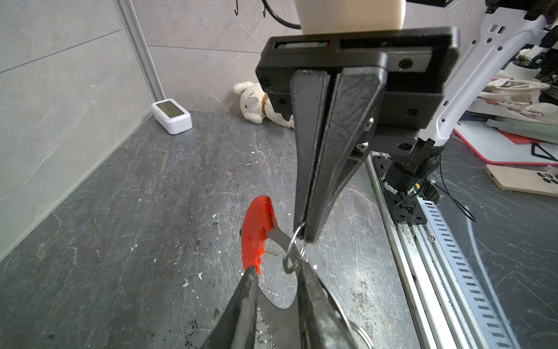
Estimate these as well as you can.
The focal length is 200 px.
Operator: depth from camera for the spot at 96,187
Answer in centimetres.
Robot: approx. 46 cm
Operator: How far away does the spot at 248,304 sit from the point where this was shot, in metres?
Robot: approx. 0.07 m
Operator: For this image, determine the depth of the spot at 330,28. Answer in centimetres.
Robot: approx. 11 cm
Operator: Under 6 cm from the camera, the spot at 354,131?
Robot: no
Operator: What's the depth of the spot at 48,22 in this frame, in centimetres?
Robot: approx. 40 cm
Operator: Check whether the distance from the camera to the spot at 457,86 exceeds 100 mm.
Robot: yes
